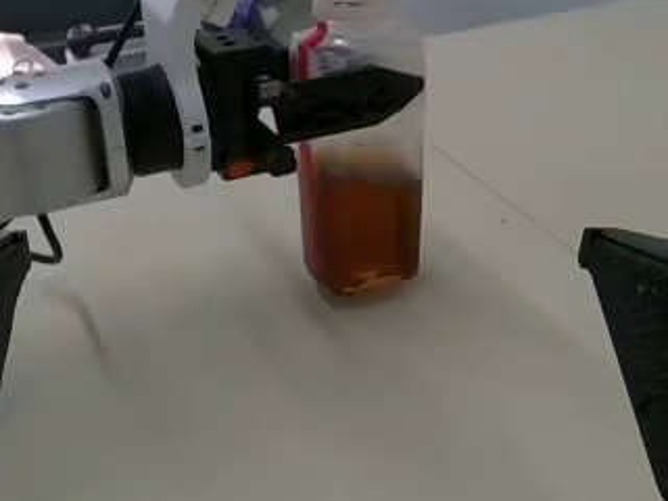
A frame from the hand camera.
How far is the spot at pixel (370, 410) from where the picture was taken?
A: 33.2 centimeters
B: 15.5 centimeters
-> A
How much distance separates the camera from the spot at pixel (531, 332)?
A: 61.6 centimeters
B: 37.2 centimeters
C: 22.5 centimeters
-> B
How far off is the spot at pixel (495, 186) from whoever took this picture?
A: 86.9 centimeters
B: 48.7 centimeters
-> B
What is the depth value of the spot at pixel (209, 134)?
A: 32.5 centimeters
B: 65.5 centimeters
-> A
